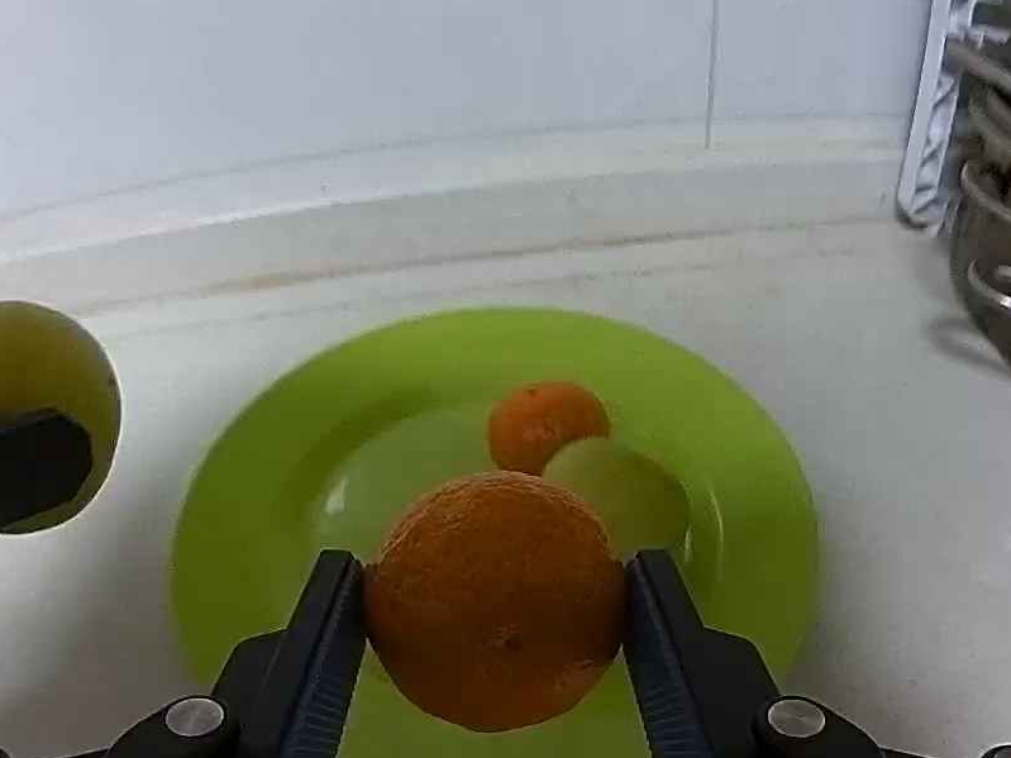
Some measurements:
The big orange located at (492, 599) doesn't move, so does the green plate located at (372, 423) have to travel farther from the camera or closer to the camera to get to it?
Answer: Closer.
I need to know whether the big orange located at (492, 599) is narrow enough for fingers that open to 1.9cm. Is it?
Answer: No.
